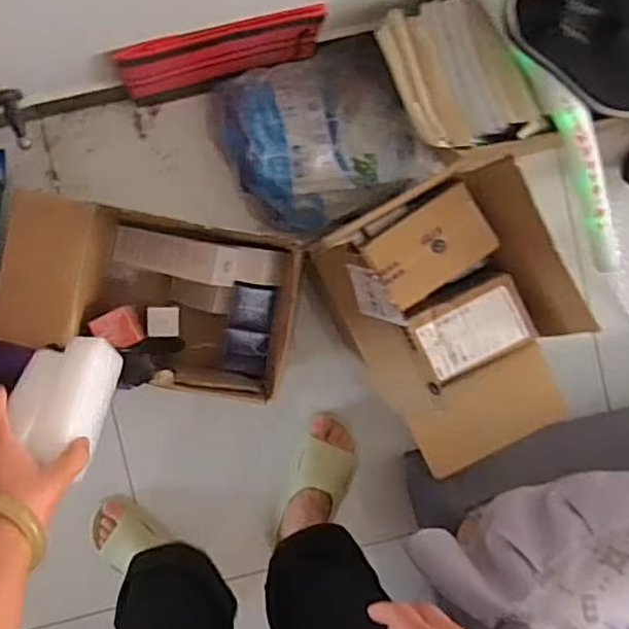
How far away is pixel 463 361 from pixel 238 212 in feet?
1.420

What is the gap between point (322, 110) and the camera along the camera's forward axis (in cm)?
97.4

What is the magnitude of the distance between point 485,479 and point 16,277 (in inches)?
27.79

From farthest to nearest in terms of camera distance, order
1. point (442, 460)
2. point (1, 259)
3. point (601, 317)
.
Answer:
1. point (601, 317)
2. point (442, 460)
3. point (1, 259)

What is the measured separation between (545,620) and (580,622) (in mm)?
33

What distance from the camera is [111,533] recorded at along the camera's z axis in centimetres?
103.3

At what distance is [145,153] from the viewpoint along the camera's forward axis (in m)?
1.009

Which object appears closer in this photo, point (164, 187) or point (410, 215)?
point (410, 215)

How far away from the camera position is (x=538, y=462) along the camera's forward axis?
951mm

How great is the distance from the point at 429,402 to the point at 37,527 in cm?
53.6

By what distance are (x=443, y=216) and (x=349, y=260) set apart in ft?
0.440

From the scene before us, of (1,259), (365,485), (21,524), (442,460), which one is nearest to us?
(21,524)

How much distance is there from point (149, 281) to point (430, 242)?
0.439 metres

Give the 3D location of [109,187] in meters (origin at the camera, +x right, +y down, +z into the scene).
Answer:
(-0.327, -0.203, 1.015)

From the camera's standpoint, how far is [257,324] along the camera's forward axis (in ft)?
3.300

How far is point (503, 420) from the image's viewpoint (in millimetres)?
932

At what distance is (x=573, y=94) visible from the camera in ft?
2.834

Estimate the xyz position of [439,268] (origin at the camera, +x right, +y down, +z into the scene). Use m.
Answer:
(0.159, -0.061, 0.867)

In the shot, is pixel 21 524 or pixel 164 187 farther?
pixel 164 187

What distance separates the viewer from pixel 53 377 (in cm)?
53.6

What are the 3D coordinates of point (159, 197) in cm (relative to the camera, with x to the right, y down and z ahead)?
(-25.1, -18.9, 103.0)

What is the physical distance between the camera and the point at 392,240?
0.846m
